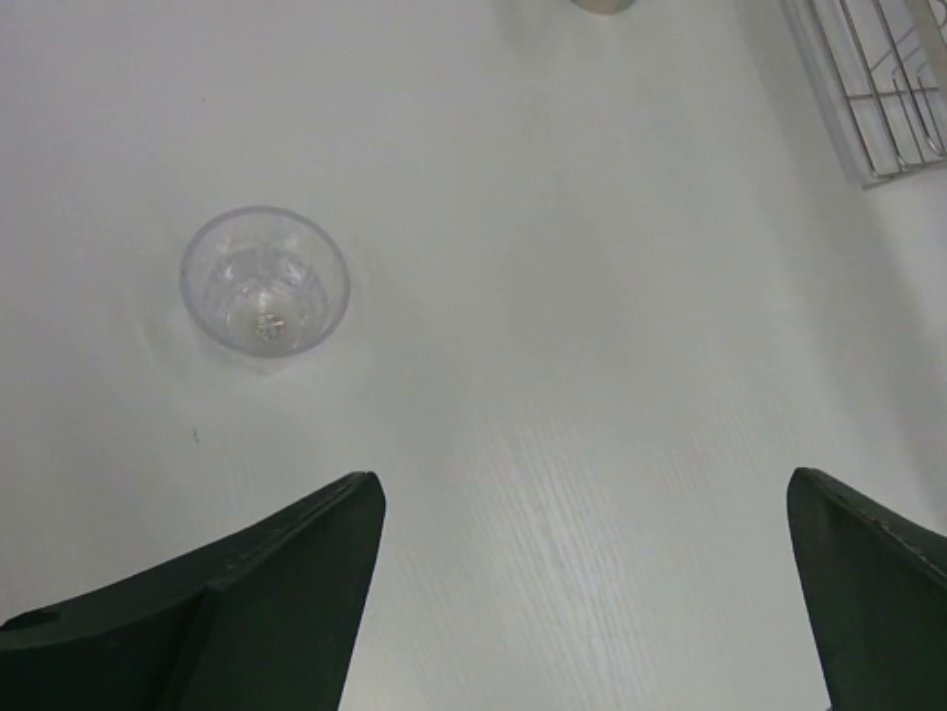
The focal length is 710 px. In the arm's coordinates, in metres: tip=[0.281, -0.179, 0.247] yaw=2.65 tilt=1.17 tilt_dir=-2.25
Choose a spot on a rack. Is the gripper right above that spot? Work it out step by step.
Rack: pixel (942, 60)
Where the gripper would land: (397, 545)
Offset right in the picture: about 0.289 m
Offset up in the picture: about 0.294 m
Picture right, in the arm's axes = (cos(yaw), sin(yaw)) = (cos(2.65), sin(2.65)) = (-0.882, 0.472)
Picture up, in the arm's axes = (-sin(yaw), cos(yaw)) = (-0.472, -0.882)
Move = offset right * picture right + offset up * picture up = 0.289 * (-0.882, 0.472) + 0.294 * (-0.472, -0.882) = (-0.394, -0.123) m
Target = tip + move = (0.281, -0.179) + (-0.394, -0.123) = (-0.113, -0.302) m
Distance to move = sqrt((-0.394)^2 + (-0.123)^2) = 0.413 m
Lined up (within 0.02 m)? 0.413 >= 0.02, so no
